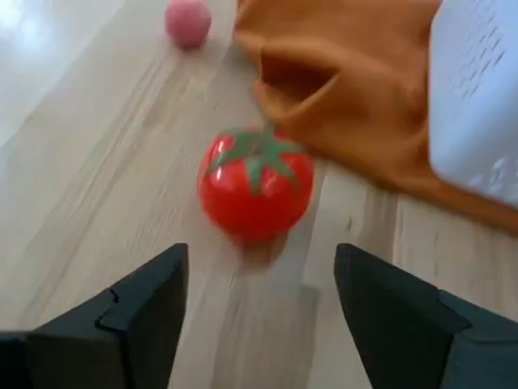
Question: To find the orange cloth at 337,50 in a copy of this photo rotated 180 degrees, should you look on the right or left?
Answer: Left

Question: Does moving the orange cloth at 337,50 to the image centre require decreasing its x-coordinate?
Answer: Yes

